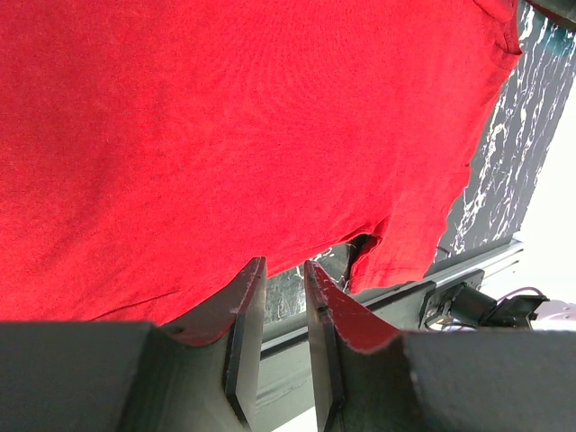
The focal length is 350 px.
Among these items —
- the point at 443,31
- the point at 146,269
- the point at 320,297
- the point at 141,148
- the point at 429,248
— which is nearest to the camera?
the point at 320,297

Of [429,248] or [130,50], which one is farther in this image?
[429,248]

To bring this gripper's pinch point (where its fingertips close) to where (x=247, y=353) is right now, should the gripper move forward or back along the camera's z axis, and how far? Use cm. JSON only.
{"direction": "back", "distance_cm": 4.8}

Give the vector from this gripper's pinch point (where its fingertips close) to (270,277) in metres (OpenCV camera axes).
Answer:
(-0.016, 0.036, 0.185)

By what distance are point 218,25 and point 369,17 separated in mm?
144

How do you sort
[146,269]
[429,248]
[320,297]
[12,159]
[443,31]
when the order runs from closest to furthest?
[320,297], [12,159], [146,269], [443,31], [429,248]

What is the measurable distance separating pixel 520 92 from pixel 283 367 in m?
0.530

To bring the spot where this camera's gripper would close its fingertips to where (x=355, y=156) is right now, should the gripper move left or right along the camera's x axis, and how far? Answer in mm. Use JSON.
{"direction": "right", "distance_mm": 68}

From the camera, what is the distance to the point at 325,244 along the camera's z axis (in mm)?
364

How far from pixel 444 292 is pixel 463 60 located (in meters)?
0.368

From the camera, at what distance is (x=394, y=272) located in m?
0.475

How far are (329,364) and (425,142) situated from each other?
392 mm

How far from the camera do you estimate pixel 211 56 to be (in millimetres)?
232

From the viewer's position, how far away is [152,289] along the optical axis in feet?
0.871

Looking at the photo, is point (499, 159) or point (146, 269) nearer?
point (146, 269)

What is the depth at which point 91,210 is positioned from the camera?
0.220 meters

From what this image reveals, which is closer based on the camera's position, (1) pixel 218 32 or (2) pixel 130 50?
(2) pixel 130 50

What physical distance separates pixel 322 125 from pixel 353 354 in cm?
28.5

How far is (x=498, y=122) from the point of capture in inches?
20.51

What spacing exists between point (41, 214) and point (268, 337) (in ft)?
0.800

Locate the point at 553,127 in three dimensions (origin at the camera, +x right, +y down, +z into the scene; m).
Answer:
(0.505, -0.176, 0.664)

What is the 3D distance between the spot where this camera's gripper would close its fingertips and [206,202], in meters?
0.137

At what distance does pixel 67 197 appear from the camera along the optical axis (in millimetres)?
210

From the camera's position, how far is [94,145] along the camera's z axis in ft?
0.686

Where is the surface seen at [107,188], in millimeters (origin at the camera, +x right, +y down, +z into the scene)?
(-116, -20, 222)

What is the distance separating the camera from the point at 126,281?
0.823ft

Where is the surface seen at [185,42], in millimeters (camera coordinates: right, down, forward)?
(-65, -112, 220)
